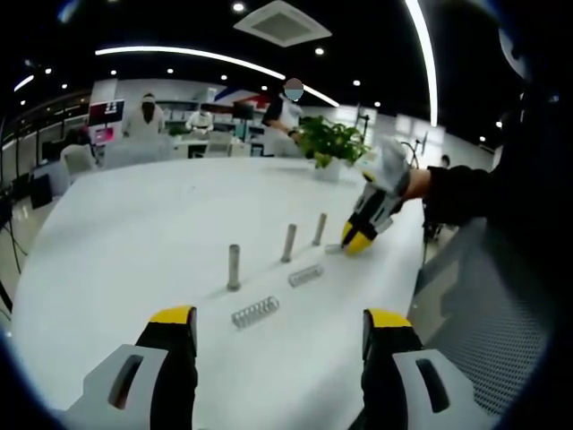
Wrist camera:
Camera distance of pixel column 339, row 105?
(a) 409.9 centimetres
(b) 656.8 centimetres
(a)
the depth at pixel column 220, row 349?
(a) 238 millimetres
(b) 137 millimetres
(b)
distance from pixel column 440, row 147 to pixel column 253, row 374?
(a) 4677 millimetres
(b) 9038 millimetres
(a)
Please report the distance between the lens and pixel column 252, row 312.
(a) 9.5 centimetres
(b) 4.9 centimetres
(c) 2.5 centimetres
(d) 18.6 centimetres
(d)
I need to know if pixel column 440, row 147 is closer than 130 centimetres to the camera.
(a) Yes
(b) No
(b)
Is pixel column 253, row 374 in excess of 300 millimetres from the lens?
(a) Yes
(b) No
(b)
